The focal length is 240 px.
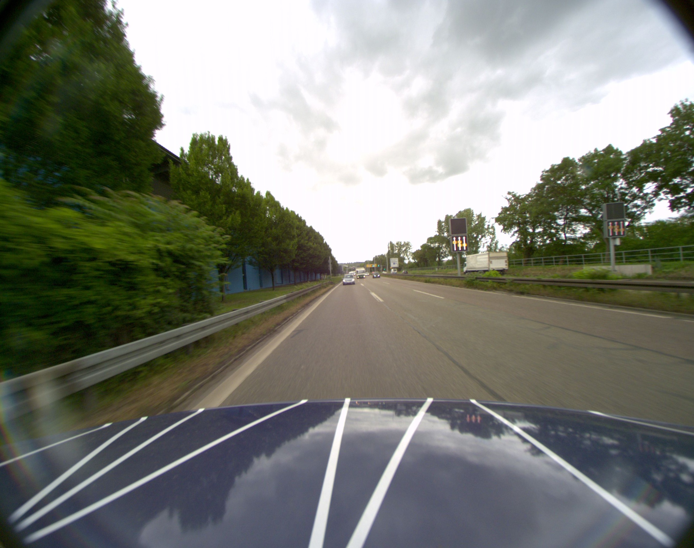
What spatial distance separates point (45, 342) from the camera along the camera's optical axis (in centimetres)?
280

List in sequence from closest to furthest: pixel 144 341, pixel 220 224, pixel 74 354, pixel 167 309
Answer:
pixel 74 354
pixel 144 341
pixel 167 309
pixel 220 224

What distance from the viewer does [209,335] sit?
4.71m

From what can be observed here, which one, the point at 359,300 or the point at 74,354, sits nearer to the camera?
the point at 74,354

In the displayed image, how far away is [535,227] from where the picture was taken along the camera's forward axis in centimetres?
4164

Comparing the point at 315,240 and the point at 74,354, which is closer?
the point at 74,354

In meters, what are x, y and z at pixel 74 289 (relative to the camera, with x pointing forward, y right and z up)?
(2.93, -3.29, -0.15)

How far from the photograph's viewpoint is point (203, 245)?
5.59 m

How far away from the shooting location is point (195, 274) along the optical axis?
4.90m

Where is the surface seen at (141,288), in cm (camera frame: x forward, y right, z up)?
(375, -319, -18)

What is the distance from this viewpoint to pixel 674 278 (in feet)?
57.5

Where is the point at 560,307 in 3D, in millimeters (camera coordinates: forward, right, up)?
(9642, 8390, -1226)

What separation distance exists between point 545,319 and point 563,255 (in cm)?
3794

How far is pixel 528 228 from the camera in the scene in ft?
123

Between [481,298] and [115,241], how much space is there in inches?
585

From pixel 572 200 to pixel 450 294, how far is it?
28.2m

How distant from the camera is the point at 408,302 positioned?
1324 cm

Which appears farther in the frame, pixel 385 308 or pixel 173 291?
pixel 385 308

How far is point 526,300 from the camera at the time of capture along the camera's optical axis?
11884mm

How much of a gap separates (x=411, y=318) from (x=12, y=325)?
8.85 meters

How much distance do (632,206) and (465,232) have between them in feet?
72.3

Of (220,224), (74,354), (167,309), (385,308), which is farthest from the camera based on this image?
(220,224)

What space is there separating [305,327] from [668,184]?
35.3 metres
